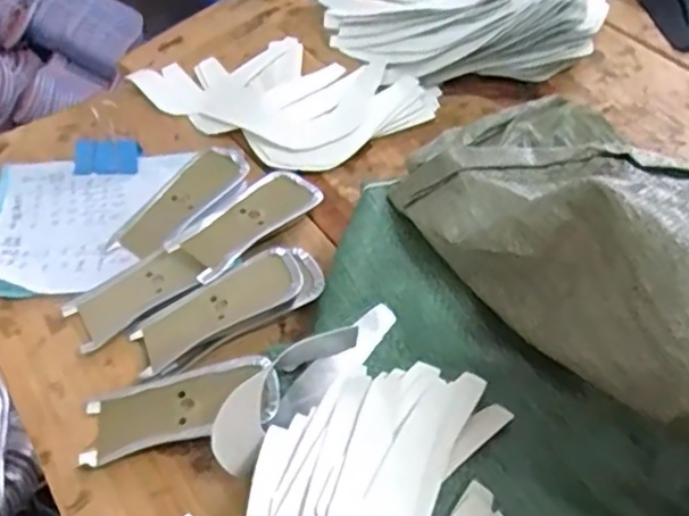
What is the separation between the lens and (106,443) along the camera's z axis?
16.24 inches

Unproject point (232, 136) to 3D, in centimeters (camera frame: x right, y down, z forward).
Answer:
(-9.4, -10.2, 58.5)

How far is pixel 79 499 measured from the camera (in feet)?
1.295

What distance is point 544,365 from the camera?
41.4 centimetres

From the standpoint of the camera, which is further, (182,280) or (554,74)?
(554,74)

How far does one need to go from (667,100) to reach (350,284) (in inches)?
13.42

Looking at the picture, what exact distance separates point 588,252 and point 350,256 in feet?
0.508

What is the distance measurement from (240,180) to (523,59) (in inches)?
10.71

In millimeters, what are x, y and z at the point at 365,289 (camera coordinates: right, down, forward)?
(14, 20, 447)

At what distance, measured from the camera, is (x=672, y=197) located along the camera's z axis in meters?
0.404

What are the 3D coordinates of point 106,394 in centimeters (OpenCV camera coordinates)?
(-14.8, 8.5, 43.4)

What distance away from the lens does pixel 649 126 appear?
1.854 ft

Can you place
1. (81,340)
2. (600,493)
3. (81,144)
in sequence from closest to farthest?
(600,493) < (81,340) < (81,144)

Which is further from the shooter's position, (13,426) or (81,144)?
(13,426)

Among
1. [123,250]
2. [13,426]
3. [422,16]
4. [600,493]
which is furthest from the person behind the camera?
[13,426]

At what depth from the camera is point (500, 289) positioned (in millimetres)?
427

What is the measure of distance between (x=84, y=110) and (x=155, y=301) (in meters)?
0.232

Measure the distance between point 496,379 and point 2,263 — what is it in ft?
1.175

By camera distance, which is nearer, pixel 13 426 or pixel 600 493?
pixel 600 493

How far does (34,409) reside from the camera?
43.0 centimetres

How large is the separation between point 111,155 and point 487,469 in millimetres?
385

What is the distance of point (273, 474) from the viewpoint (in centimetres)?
36.8

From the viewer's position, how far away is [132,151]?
56.8 centimetres
